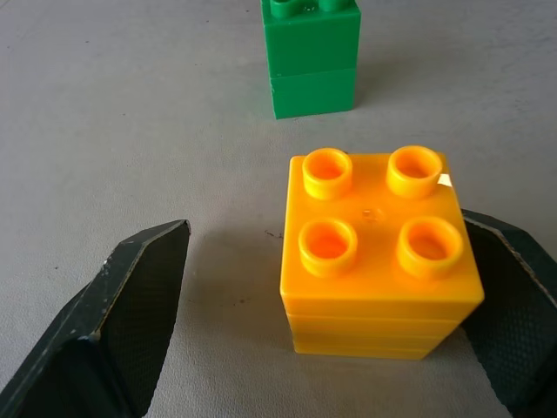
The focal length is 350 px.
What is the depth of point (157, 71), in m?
0.16
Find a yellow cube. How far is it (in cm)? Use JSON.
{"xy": [375, 260], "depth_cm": 6.4}
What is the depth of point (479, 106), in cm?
12.8
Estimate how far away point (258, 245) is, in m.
0.10
